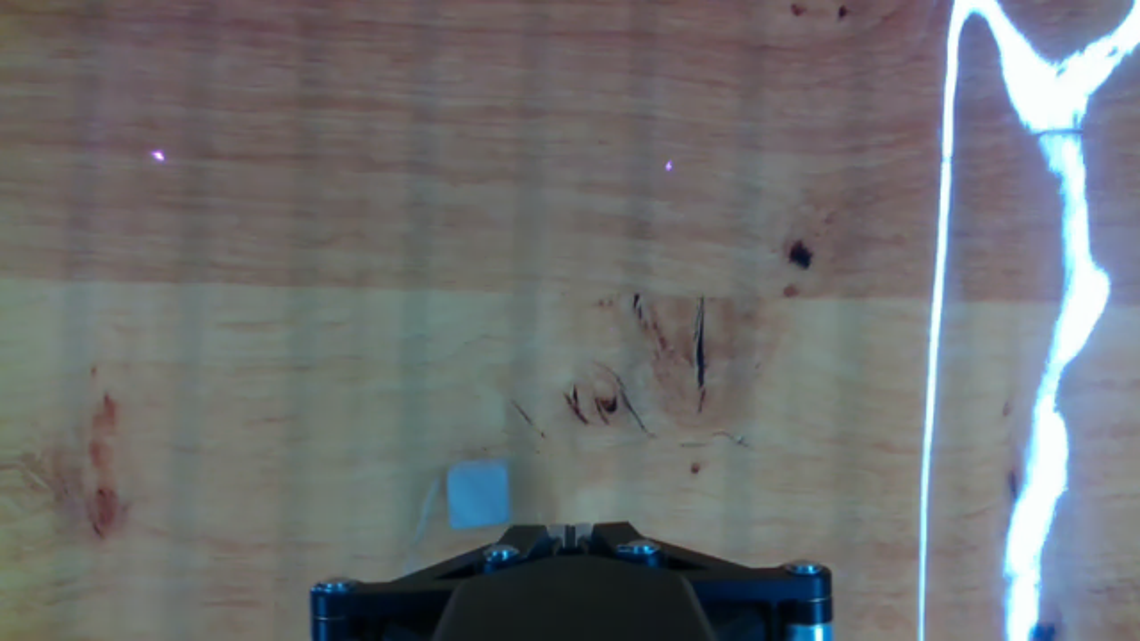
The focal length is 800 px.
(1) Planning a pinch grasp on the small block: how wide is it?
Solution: 0.021 m
